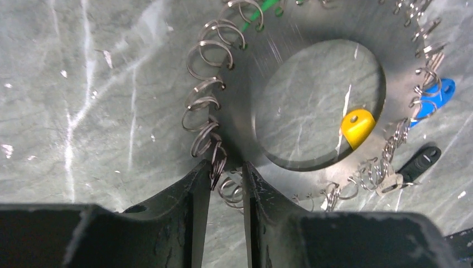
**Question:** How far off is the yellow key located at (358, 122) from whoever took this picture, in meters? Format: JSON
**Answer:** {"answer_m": 0.165}

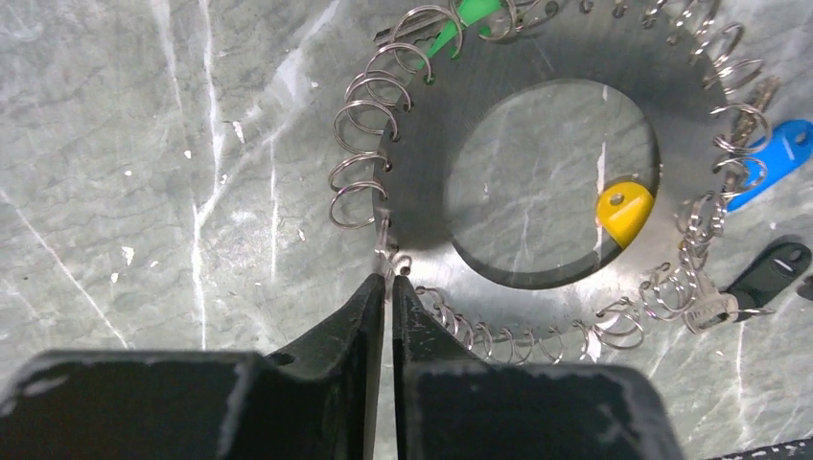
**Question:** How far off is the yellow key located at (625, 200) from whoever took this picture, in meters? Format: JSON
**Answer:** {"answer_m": 0.171}

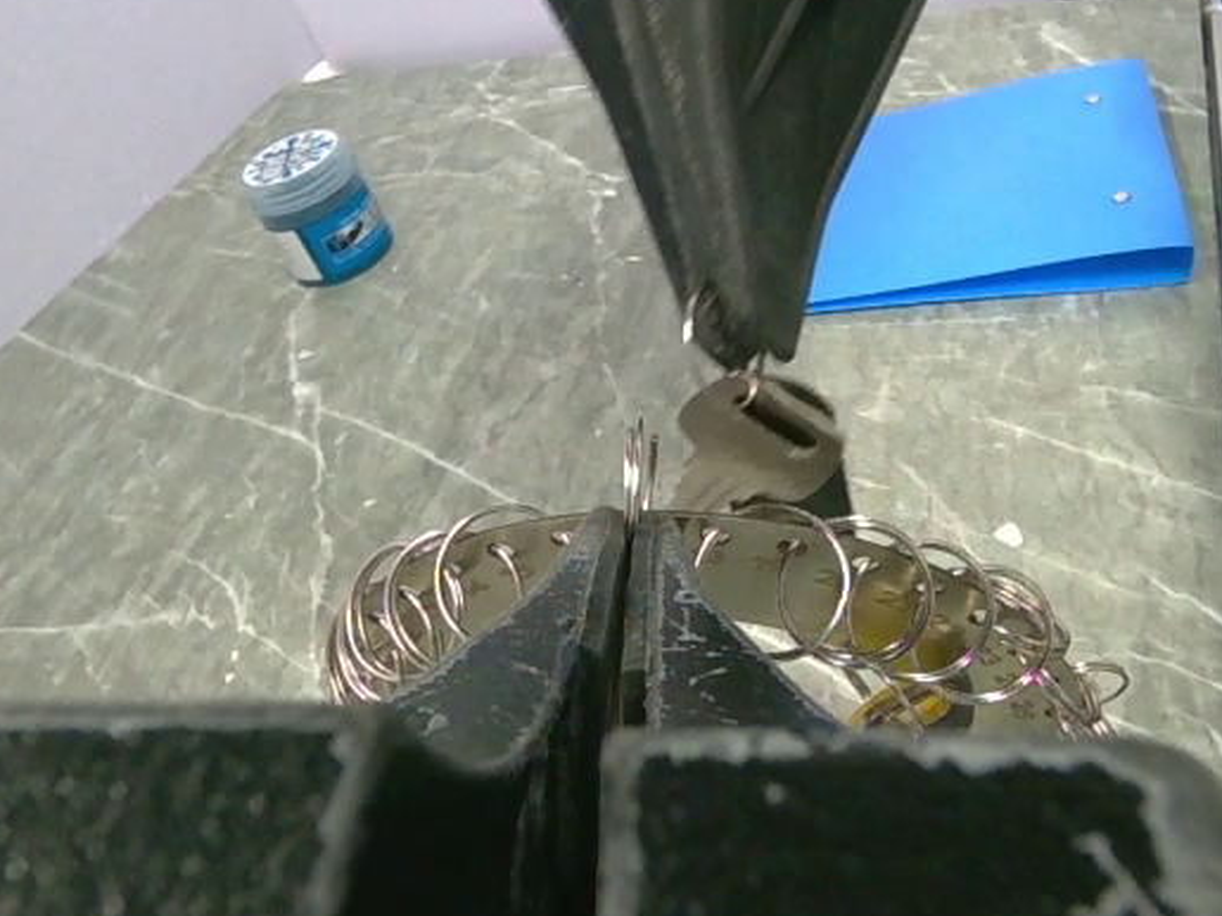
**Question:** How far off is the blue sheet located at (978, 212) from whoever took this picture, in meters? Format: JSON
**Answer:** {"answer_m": 0.475}

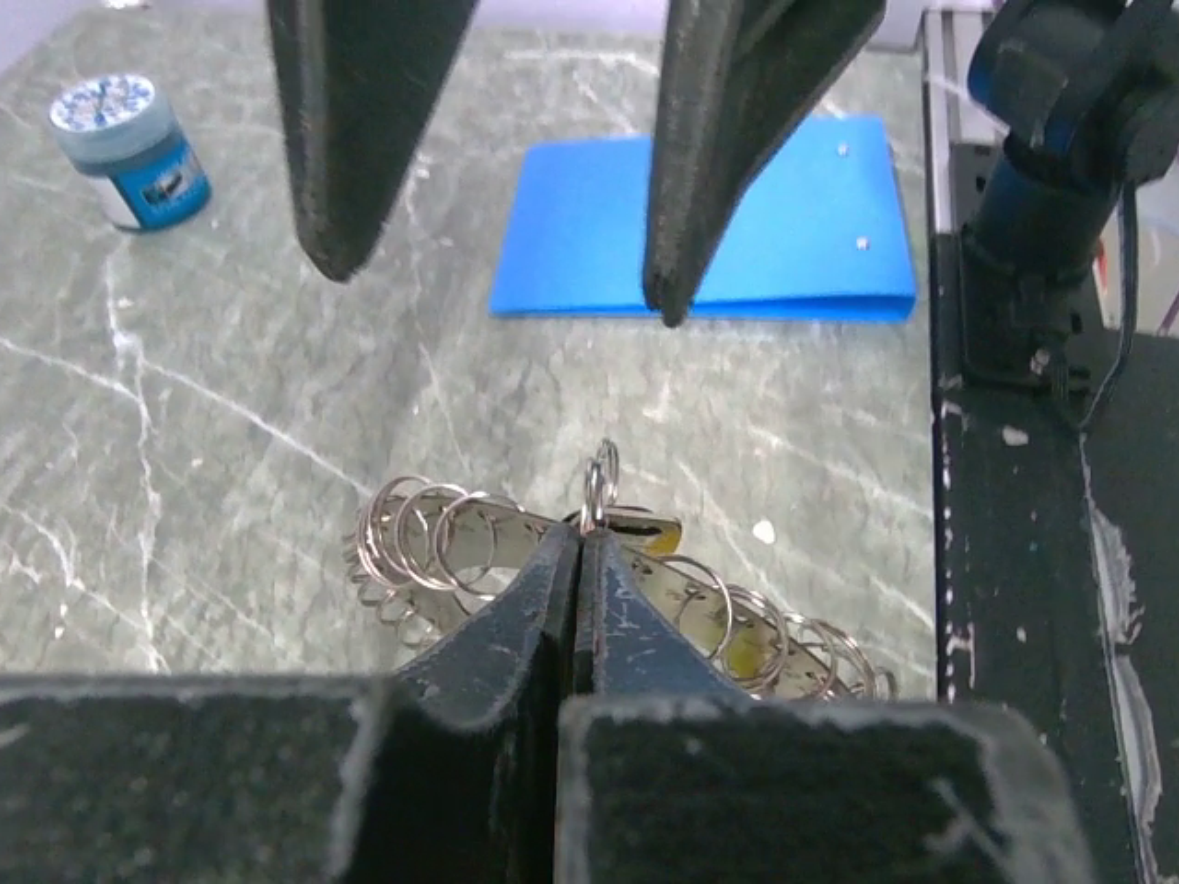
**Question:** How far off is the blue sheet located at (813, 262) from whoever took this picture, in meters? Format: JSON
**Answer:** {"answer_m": 0.425}

